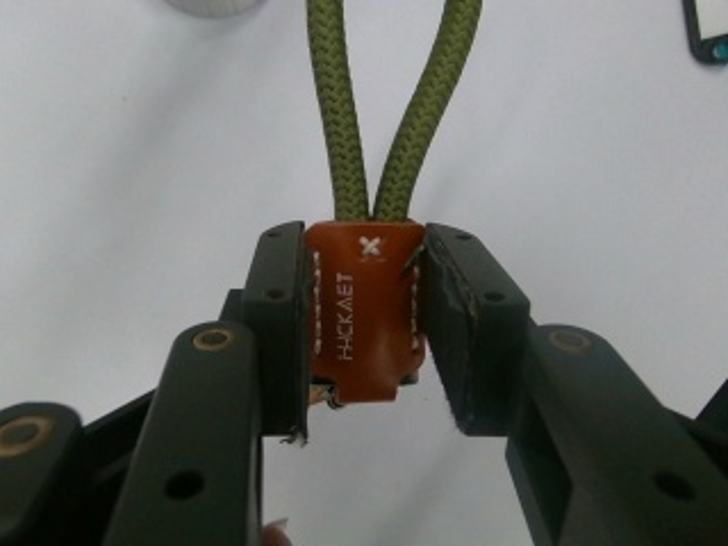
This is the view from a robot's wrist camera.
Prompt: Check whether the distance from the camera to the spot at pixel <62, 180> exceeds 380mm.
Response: nope

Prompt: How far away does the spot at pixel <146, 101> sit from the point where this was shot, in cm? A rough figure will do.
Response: 19cm.

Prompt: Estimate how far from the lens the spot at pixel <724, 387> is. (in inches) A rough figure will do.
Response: It's 9in away.

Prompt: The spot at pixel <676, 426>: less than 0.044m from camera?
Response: nope

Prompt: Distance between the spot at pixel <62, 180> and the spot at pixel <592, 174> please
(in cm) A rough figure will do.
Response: I get 22cm.

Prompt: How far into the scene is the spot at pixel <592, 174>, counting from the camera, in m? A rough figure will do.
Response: Somewhere near 0.21m.

